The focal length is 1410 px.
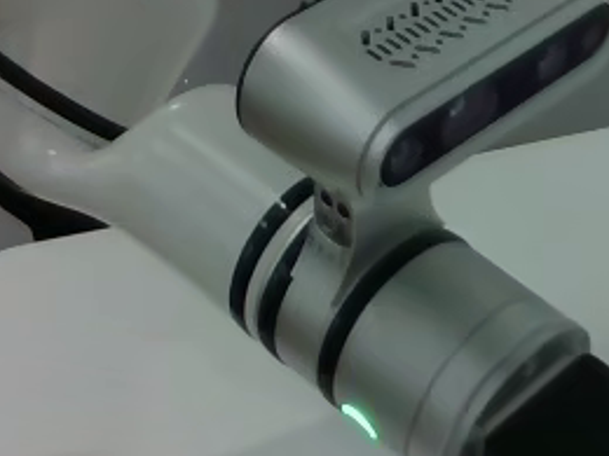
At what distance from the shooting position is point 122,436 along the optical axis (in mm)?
594

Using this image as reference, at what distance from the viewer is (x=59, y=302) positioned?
71.4 centimetres

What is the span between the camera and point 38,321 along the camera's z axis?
2.297 ft

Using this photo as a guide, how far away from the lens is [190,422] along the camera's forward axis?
59.5 cm

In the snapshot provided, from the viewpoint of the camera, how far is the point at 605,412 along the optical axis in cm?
32.8

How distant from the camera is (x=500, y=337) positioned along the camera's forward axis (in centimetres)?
33.9

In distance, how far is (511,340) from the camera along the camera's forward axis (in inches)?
13.30

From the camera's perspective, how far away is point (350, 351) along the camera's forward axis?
1.158 ft
